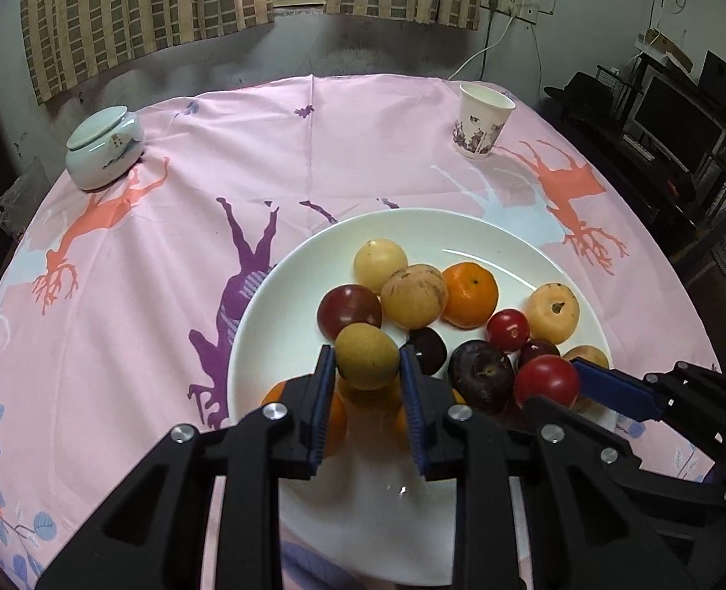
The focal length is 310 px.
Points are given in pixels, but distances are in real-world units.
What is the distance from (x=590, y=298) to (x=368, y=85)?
0.468 m

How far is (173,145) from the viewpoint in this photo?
13.42 inches

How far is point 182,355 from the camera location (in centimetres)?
18.6

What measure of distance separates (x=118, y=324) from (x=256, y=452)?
223mm

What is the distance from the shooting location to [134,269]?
226 mm

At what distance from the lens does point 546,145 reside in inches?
14.45

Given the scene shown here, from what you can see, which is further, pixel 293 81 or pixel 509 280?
pixel 293 81

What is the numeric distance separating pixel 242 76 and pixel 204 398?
1.008 metres

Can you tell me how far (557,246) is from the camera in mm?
263

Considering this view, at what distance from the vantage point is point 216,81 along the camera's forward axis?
750 mm

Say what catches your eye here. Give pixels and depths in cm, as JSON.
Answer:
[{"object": "plate", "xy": [261, 318], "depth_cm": 18.3}, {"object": "yellow fruit", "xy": [366, 355], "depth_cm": 11.6}]

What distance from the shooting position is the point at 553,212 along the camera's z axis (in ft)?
0.941

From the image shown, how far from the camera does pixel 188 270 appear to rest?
0.233m

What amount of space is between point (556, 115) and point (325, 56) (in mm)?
915

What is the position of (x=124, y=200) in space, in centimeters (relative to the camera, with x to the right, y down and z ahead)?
(-28.6, -10.6, 27.6)

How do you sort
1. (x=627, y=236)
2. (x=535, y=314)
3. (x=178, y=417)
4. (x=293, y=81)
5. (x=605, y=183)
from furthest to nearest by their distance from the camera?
1. (x=293, y=81)
2. (x=605, y=183)
3. (x=627, y=236)
4. (x=535, y=314)
5. (x=178, y=417)

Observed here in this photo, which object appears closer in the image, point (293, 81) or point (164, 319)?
point (164, 319)

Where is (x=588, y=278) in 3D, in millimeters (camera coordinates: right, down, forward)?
(220, -12, 244)
